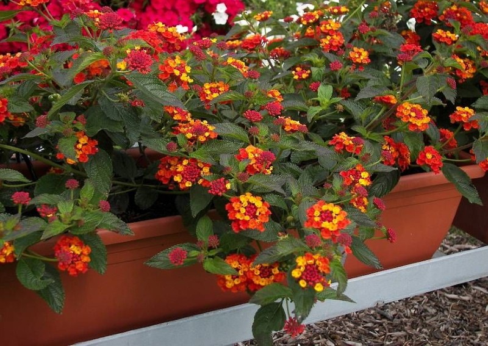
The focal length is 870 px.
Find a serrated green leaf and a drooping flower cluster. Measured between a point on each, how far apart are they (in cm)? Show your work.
Serrated green leaf: pixel (165, 260), depth ≈ 97.6 cm
Drooping flower cluster: pixel (182, 172), depth ≈ 99.5 cm
Gap across the image ≈ 10.0 cm
Depth gap = 99.5 − 97.6 = 1.9 cm
Distance = √(gap across the image² + depth gap²) = √(10.0² + 1.9²) = 10.2 cm
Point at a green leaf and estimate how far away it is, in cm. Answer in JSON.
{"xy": [153, 90], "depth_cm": 93.5}
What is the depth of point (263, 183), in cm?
95.7
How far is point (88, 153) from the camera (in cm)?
99.0
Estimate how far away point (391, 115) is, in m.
1.20
